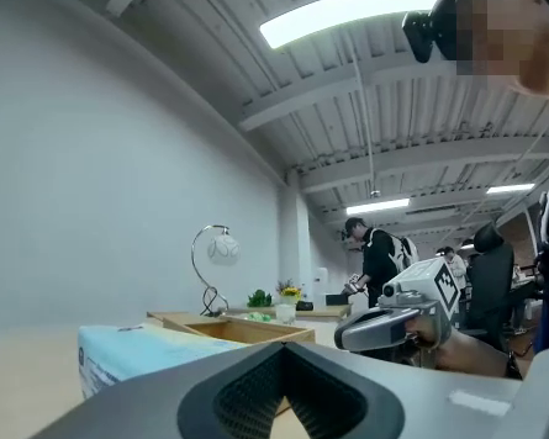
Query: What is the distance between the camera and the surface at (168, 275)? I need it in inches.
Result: 46.2 in.
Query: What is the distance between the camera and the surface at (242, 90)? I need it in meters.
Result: 2.061 m.
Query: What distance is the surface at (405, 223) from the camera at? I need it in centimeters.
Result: 465.4 cm.
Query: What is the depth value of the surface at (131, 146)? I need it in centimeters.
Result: 113.8 cm.
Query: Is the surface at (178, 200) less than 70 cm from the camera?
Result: No.
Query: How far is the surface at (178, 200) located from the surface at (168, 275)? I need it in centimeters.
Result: 59.2 cm.
